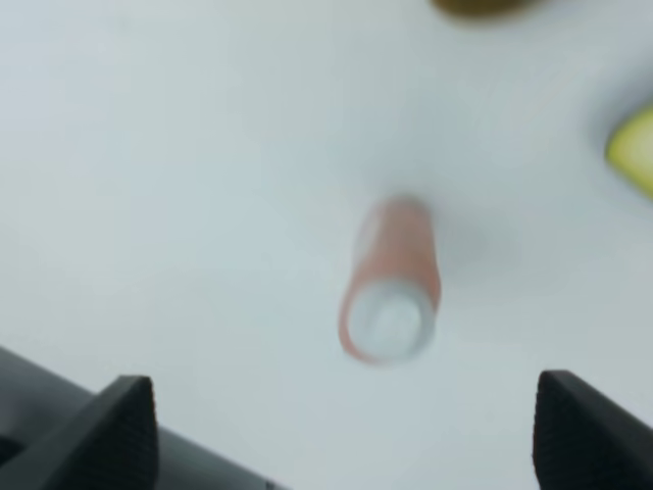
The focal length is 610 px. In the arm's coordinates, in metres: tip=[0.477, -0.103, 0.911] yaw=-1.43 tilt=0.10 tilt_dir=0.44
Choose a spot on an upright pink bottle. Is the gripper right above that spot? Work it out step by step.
Upright pink bottle: at (392, 281)
Going straight down, the gripper lands at: (344, 202)
Error right in the image ~ 0.015 m
Error up in the image ~ -0.002 m
Image right, in the arm's axes = (cos(yaw), sin(yaw)) = (cos(-1.43), sin(-1.43)) = (0.140, -0.990)
Image up, in the arm's axes = (-sin(yaw), cos(yaw)) = (0.990, 0.140)
Move = error right * image right + error up * image up = 0.015 * (0.140, -0.990) + (-0.002) * (0.990, 0.140) = (0.000, -0.015) m
New position = tip + move = (0.477, -0.103) + (0.000, -0.015) = (0.477, -0.118) m
Length of the move = sqrt(0.000**2 + (-0.015)**2) = 0.015 m
Lined up (within 0.02 m)? 0.015 < 0.02, so yes
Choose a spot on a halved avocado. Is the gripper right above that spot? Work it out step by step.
Halved avocado: at (637, 149)
Going straight down, the gripper lands at: (344, 202)
Error right in the image ~ 0.119 m
Error up in the image ~ 0.028 m
Image right, in the arm's axes = (cos(yaw), sin(yaw)) = (cos(-1.43), sin(-1.43)) = (0.140, -0.990)
Image up, in the arm's axes = (-sin(yaw), cos(yaw)) = (0.990, 0.140)
Move = error right * image right + error up * image up = 0.119 * (0.140, -0.990) + 0.028 * (0.990, 0.140) = (0.044, -0.114) m
New position = tip + move = (0.477, -0.103) + (0.044, -0.114) = (0.521, -0.217) m
Length of the move = sqrt(0.044**2 + (-0.114)**2) = 0.122 m
Lined up (within 0.02 m)? 0.122 >= 0.02, so no
